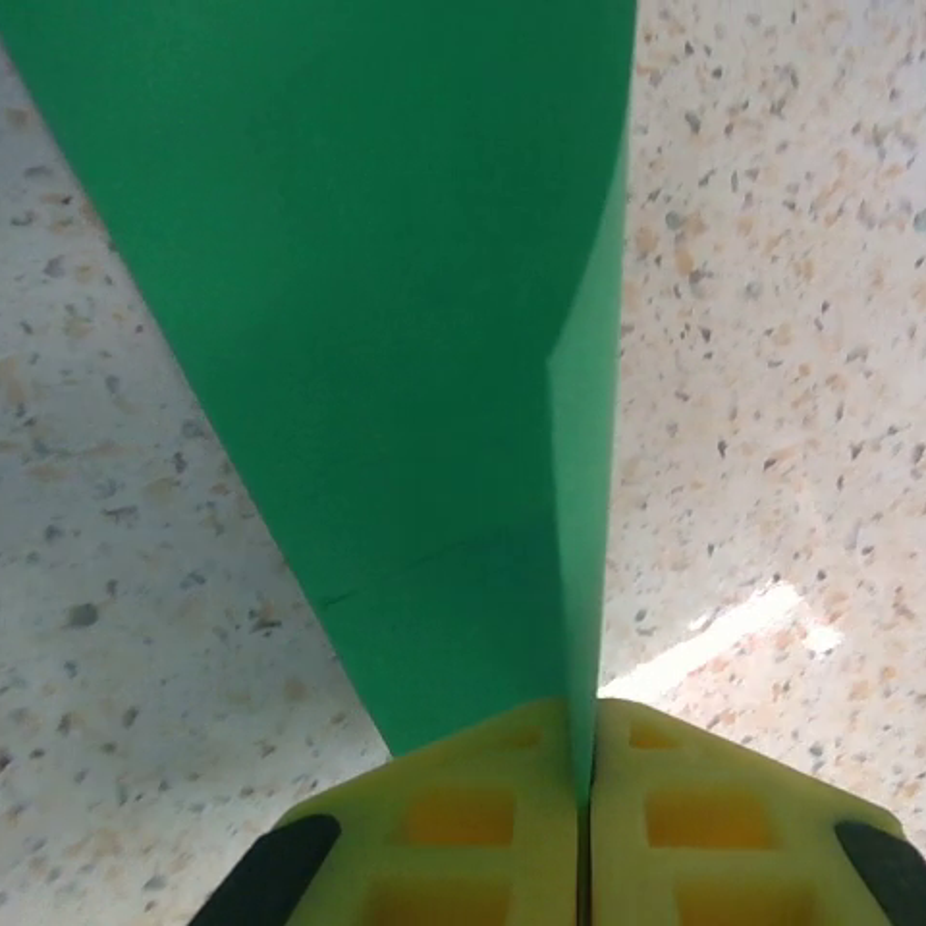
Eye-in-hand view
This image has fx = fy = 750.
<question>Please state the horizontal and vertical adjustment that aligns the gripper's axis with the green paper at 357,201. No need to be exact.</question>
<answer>0.03 metres to the left / 0.06 metres up</answer>
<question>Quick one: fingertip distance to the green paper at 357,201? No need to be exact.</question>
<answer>around 0.08 metres</answer>
